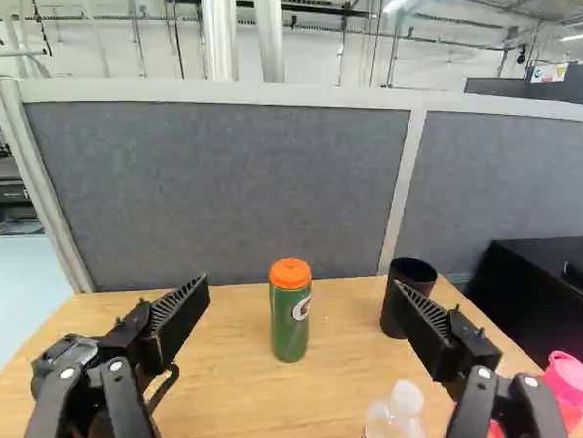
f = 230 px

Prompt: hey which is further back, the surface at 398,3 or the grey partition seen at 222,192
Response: the surface at 398,3

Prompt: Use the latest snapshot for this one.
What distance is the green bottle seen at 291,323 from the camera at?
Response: about 406 mm

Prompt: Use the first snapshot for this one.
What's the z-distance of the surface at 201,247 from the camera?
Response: about 643 mm

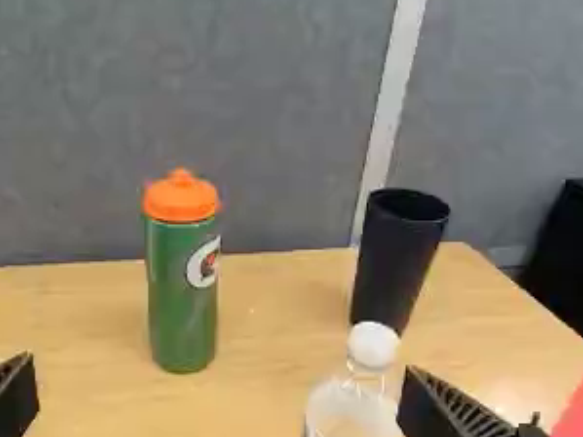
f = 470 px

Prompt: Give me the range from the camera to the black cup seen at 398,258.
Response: about 536 mm

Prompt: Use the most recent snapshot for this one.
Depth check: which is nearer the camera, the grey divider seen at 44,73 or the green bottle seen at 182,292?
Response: the green bottle

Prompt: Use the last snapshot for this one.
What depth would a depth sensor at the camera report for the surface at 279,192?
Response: about 753 mm

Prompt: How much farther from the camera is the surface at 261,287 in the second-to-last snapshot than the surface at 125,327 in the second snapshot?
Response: 110 mm

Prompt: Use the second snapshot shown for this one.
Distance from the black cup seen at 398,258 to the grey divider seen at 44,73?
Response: about 491 mm

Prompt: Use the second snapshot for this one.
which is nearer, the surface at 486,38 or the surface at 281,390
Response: the surface at 281,390

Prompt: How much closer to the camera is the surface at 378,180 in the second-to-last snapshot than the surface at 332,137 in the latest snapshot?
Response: 116 mm

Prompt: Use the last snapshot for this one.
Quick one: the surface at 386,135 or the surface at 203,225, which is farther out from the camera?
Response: the surface at 386,135

